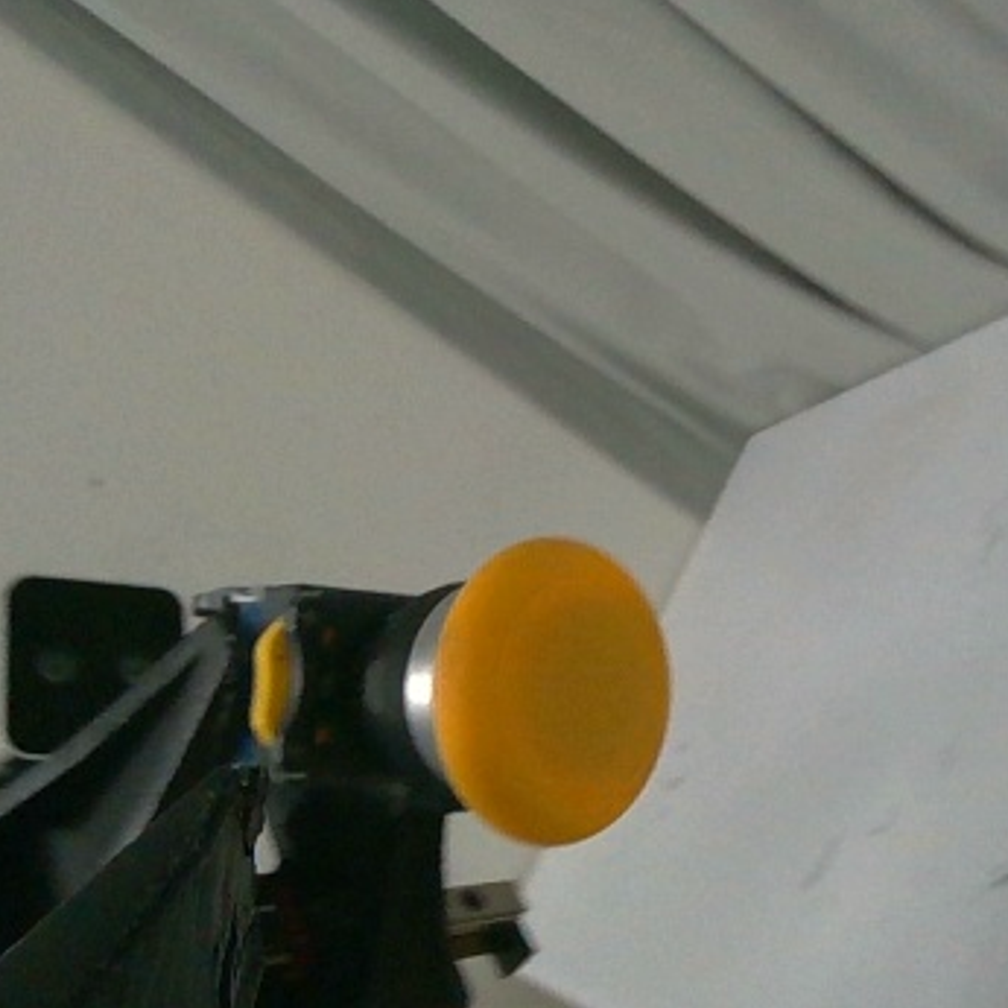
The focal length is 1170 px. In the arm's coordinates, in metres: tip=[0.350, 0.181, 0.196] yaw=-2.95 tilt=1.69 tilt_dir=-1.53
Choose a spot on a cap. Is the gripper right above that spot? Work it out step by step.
Cap: at (562, 688)
Going straight down, the gripper lands: right of the image
Gap right in the image ≈ -0.016 m
Gap up in the image ≈ 0.039 m
Image right, in the arm's axes = (cos(yaw), sin(yaw)) = (cos(-2.95), sin(-2.95)) = (-0.982, -0.190)
Image up, in the arm's axes = (-sin(yaw), cos(yaw)) = (0.190, -0.982)
Move = gap right × image right + gap up × image up = -0.016 × (-0.982, -0.190) + 0.039 × (0.190, -0.982) = (0.023, -0.035) m
Goal = tip + move = (0.350, 0.181) + (0.023, -0.035) = (0.373, 0.146) m
Length of the move = √(0.023² + (-0.035)²) = 0.042 m
Lined up (within 0.02 m)? 0.042 ≥ 0.02, so no
